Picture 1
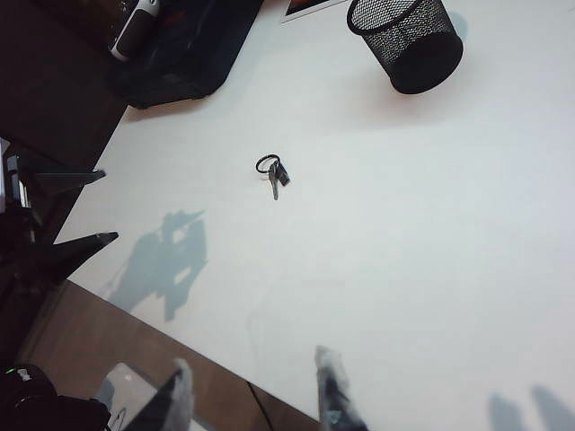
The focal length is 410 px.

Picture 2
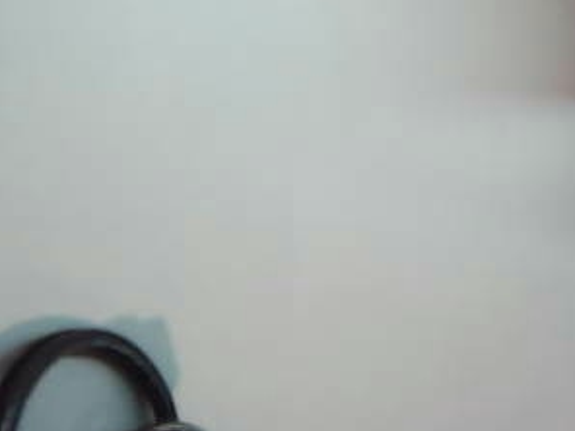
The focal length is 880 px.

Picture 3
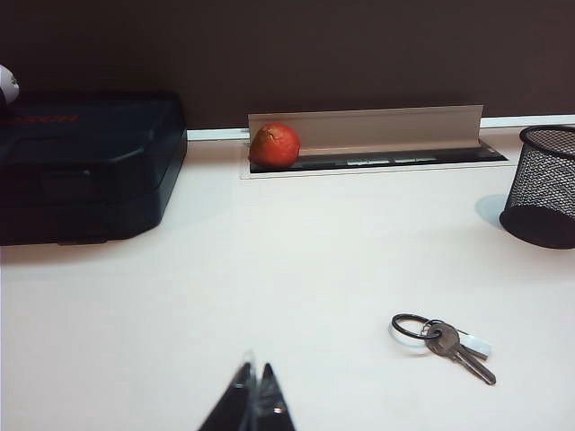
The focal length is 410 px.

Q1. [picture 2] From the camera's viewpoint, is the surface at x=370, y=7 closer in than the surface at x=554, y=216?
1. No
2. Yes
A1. 2.

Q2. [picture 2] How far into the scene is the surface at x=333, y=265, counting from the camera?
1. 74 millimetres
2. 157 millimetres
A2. 2.

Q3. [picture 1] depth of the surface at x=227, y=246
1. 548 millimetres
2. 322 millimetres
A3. 1.

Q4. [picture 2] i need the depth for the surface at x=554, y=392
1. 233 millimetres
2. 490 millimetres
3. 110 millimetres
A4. 1.

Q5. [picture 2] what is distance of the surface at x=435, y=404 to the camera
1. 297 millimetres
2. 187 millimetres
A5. 2.

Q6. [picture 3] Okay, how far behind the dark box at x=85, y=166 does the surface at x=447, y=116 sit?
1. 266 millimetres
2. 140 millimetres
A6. 1.

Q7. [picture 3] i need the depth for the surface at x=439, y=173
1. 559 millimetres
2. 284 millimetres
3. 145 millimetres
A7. 1.

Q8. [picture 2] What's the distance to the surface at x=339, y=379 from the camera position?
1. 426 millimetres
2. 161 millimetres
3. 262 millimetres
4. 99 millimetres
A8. 2.

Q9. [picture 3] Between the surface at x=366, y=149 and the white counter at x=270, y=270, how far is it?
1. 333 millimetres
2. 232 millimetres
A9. 1.

